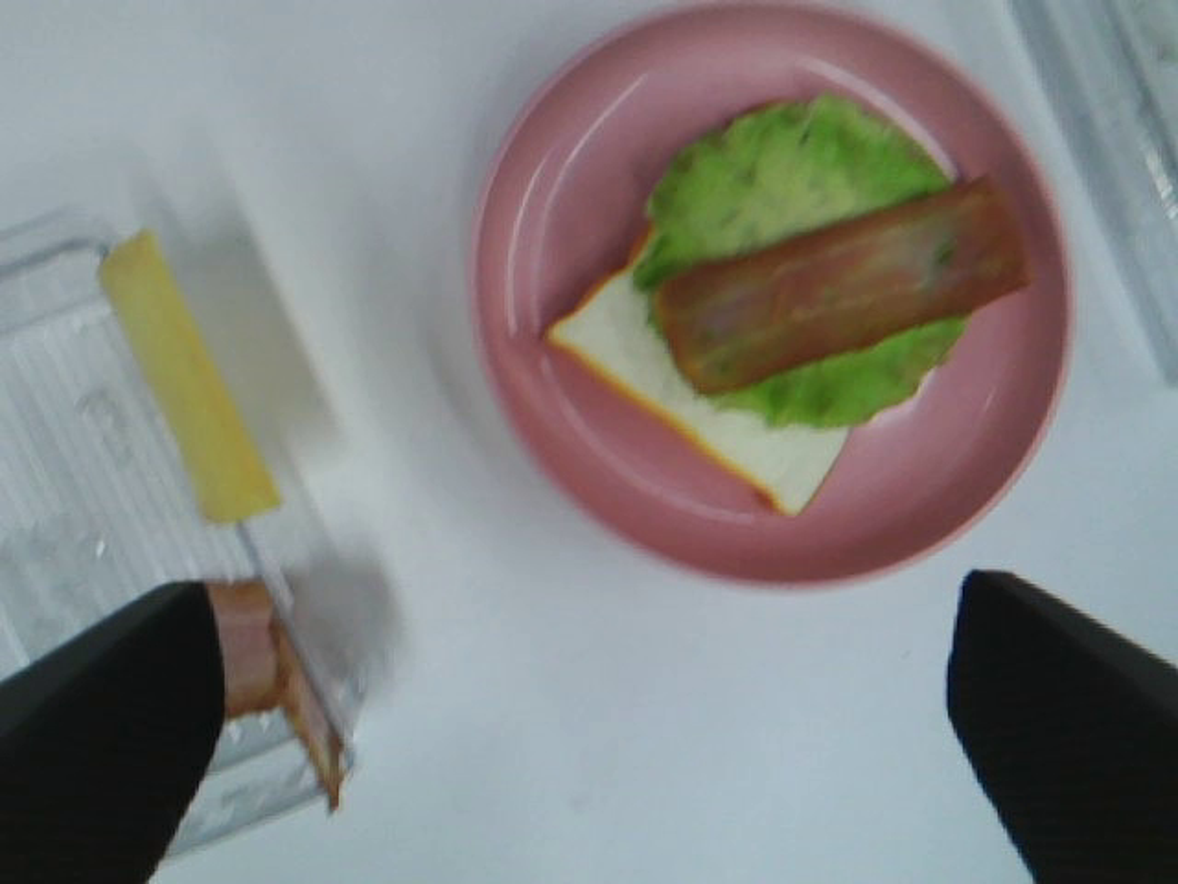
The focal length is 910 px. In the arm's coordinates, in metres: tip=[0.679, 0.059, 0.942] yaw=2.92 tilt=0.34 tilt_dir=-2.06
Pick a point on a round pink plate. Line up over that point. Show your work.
Round pink plate: pixel (591, 146)
Going straight down, the gripper lands at: (519, 468)
Error right in the picture ≈ 0.024 m
Error up in the picture ≈ 0.115 m
Picture right, in the arm's axes = (cos(yaw), sin(yaw)) = (cos(2.92), sin(2.92)) = (-0.976, 0.220)
Picture up, in the arm's axes = (-sin(yaw), cos(yaw)) = (-0.220, -0.976)
Move = error right × picture right + error up × picture up = 0.024 × (-0.976, 0.220) + 0.115 × (-0.220, -0.976) = (-0.049, -0.107) m
Target = tip + move = (0.679, 0.059) + (-0.049, -0.107) = (0.630, -0.048) m
Distance to move = √((-0.049)² + (-0.107)²) = 0.118 m
Lined up to begin with (within 0.02 m)? 0.118 ≥ 0.02, so no
